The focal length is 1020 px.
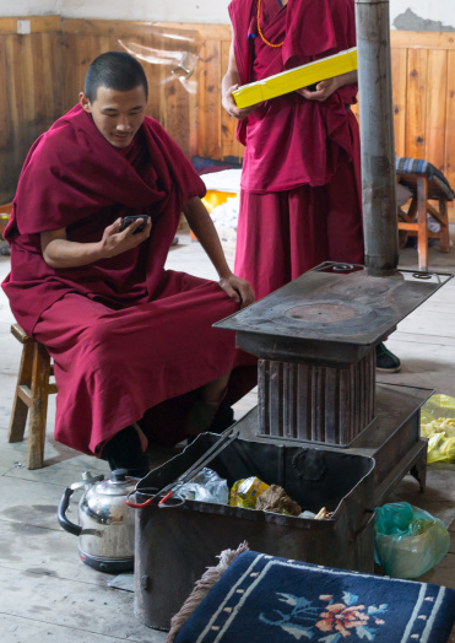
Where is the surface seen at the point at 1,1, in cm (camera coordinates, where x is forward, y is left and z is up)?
(685, 150, 213)

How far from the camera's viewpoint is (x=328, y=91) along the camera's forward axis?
3.63 metres

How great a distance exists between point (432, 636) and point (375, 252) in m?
1.55

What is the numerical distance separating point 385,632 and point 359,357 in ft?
3.08

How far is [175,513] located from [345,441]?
0.56 meters

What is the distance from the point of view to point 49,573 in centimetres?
258

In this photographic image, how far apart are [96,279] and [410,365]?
1.48 m

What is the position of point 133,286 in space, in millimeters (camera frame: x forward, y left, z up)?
(3147, 289, 107)

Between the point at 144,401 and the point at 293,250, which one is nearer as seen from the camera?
the point at 144,401

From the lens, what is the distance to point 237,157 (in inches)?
267

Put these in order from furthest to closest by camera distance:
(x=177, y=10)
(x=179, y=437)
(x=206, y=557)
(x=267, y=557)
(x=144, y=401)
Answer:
(x=177, y=10), (x=179, y=437), (x=144, y=401), (x=206, y=557), (x=267, y=557)

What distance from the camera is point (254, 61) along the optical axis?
3835 millimetres

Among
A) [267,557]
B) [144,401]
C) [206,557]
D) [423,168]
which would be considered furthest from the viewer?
[423,168]

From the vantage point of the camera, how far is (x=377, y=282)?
2835 millimetres

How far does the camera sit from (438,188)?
5.62m

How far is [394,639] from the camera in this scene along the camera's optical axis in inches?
57.8

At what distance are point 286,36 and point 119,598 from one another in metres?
2.14

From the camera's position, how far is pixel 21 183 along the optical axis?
118 inches

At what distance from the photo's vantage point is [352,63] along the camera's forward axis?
3.58 metres

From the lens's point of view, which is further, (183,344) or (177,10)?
(177,10)

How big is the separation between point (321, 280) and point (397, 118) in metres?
3.83

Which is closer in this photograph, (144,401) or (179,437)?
(144,401)

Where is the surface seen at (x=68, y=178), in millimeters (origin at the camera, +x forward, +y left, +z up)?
(2963, 460, 413)
